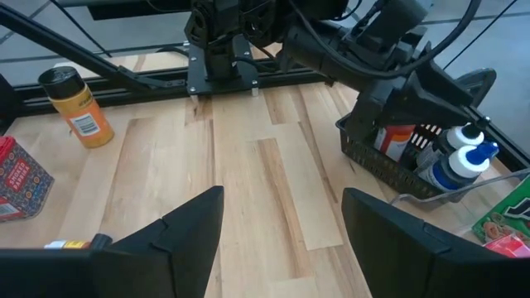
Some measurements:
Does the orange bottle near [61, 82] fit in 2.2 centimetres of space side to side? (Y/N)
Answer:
N.
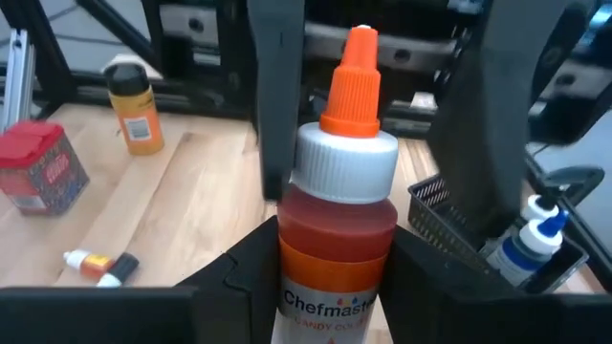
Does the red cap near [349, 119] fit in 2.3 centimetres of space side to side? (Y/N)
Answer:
Y.
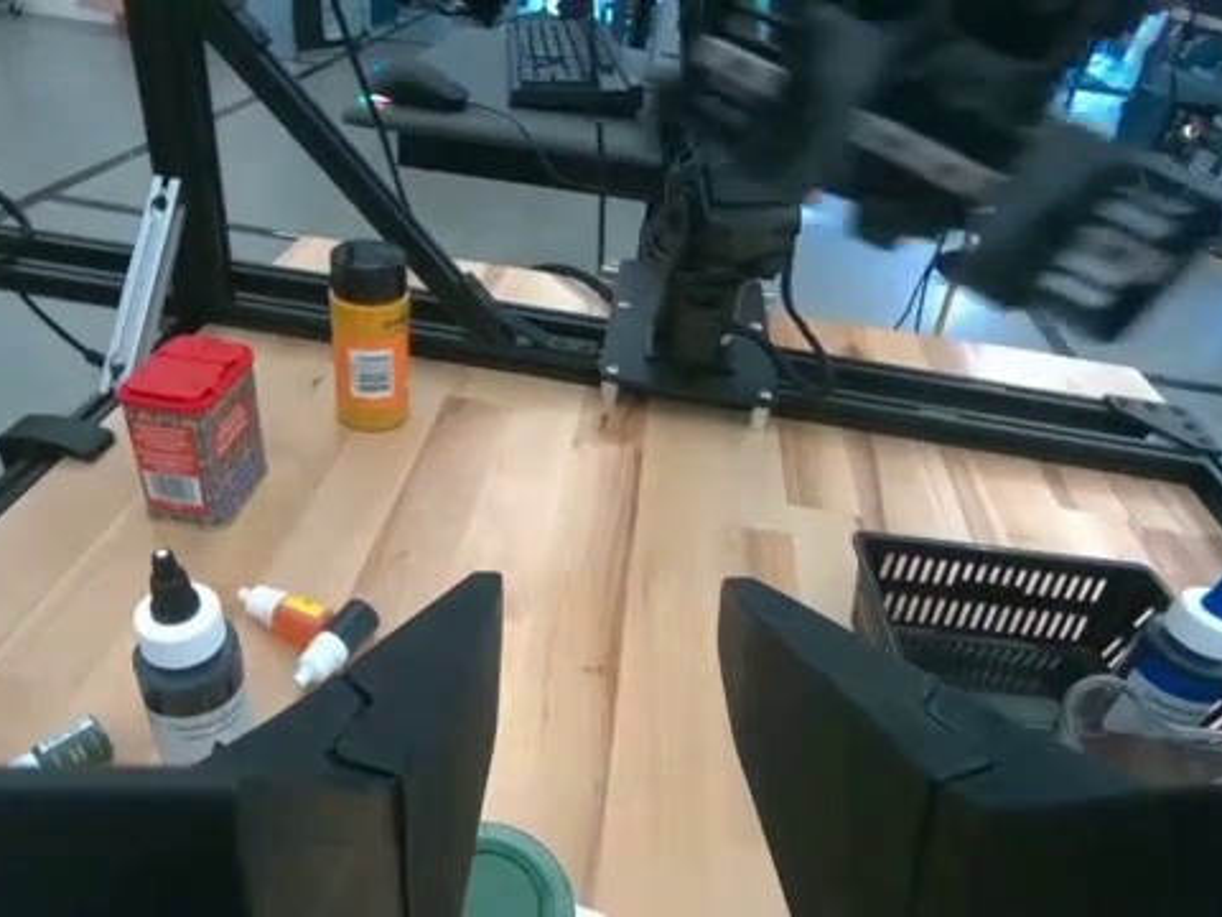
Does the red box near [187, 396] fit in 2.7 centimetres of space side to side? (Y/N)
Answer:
N.
